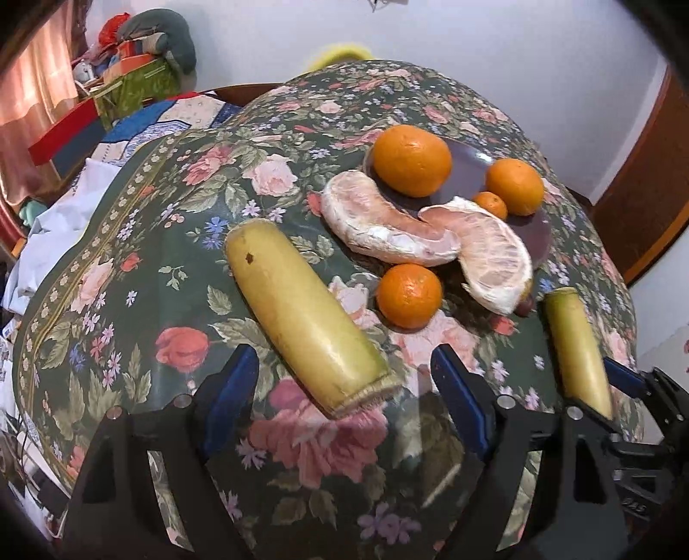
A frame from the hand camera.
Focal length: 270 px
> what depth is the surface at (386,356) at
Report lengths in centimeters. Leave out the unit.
13.2
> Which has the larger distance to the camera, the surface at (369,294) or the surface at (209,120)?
surface at (209,120)
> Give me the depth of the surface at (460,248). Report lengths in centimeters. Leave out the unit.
15.1
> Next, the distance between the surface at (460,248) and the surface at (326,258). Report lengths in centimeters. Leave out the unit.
8.4
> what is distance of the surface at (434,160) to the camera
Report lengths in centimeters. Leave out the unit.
17.7
